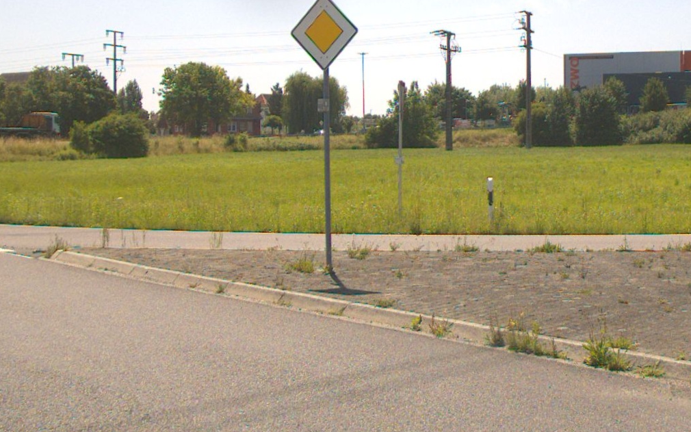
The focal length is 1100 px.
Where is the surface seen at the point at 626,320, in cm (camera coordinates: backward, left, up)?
(-883, -227, -81)

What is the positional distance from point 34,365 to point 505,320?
11.9ft

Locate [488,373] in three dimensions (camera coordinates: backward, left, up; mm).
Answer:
(-7579, -977, -1027)

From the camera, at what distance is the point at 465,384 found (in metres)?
7.33

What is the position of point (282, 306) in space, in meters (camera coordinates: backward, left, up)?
(-10.90, 0.60, -0.83)

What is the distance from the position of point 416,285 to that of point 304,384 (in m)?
3.93

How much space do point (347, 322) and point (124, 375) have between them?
2496mm

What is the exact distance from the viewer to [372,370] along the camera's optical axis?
25.9 ft

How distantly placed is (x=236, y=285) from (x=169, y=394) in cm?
461

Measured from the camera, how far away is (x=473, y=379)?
24.2ft

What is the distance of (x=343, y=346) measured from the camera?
8669 millimetres

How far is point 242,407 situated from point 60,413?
3.44ft

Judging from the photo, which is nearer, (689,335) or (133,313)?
(689,335)

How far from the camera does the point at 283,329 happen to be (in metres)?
9.50

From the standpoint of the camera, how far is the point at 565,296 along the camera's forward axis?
1022 centimetres

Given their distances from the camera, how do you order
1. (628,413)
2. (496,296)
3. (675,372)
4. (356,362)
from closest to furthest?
(628,413)
(675,372)
(356,362)
(496,296)

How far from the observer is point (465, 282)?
11.3 metres

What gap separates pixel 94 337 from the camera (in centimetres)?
925

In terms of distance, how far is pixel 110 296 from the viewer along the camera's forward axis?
38.3 feet

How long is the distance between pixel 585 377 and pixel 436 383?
1024mm

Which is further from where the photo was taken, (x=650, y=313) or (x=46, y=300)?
(x=46, y=300)

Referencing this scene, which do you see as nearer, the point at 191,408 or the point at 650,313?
the point at 191,408

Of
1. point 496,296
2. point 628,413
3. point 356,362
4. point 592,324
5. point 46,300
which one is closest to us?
point 628,413
